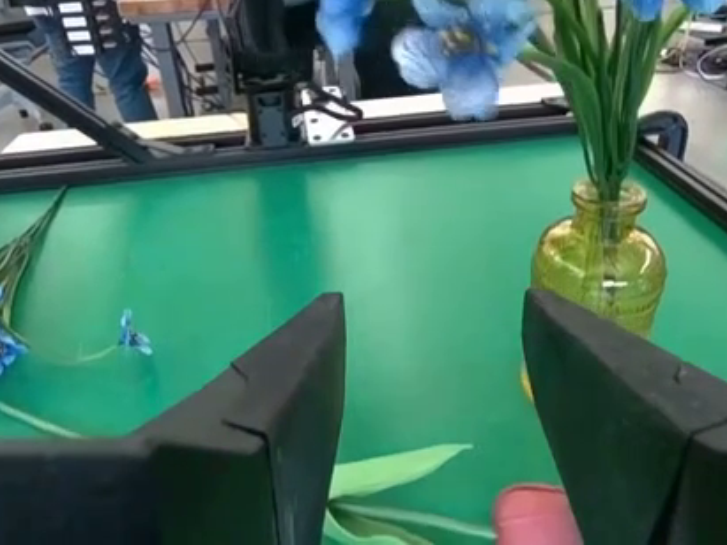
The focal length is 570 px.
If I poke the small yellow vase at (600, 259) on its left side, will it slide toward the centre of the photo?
no

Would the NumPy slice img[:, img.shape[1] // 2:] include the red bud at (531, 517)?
yes

